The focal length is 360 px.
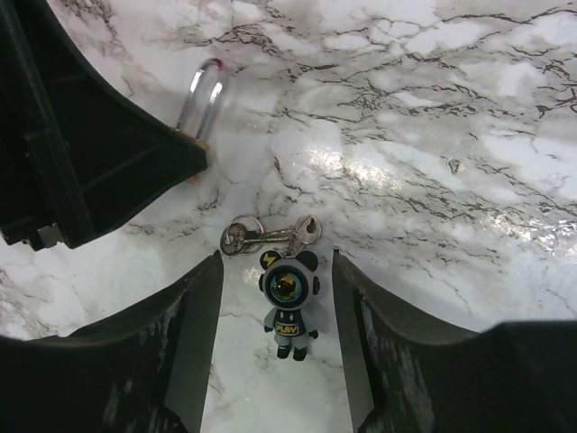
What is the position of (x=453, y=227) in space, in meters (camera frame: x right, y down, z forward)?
(0.077, 0.004, 0.166)

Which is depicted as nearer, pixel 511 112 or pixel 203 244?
pixel 511 112

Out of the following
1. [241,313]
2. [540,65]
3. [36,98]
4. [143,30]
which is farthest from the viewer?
[143,30]

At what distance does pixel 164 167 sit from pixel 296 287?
3.51 inches

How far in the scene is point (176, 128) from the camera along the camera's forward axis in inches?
8.88

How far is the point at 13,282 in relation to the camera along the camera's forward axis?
0.279m

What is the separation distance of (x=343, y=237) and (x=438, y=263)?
0.048m

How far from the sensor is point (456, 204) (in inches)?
6.55

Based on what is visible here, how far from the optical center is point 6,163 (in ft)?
0.399

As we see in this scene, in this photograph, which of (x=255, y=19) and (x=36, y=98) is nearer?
(x=36, y=98)

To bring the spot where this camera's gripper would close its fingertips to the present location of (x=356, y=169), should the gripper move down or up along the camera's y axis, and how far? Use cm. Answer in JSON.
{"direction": "up", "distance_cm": 4.5}

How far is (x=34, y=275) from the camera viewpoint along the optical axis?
0.270m

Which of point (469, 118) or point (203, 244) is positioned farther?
point (203, 244)

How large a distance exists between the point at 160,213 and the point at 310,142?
108 mm

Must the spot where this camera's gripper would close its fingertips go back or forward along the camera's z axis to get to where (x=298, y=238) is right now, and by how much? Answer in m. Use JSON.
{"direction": "forward", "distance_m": 0.044}

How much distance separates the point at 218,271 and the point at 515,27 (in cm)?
17.2

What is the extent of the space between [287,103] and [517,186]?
123 mm

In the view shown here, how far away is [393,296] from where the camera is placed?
3.87 inches

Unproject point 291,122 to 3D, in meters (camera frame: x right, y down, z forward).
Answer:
(0.000, -0.054, 0.197)

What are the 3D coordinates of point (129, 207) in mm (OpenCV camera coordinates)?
(-75, -5, 164)

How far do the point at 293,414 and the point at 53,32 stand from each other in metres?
0.201

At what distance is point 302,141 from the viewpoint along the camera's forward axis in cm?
19.5

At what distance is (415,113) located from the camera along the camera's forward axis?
17.4cm

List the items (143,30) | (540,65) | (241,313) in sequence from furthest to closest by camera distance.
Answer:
(143,30) → (241,313) → (540,65)

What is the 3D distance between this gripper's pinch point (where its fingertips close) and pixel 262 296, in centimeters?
5.8

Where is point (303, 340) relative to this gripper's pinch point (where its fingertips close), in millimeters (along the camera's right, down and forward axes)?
(12, 43, 32)

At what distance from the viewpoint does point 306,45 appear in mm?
196
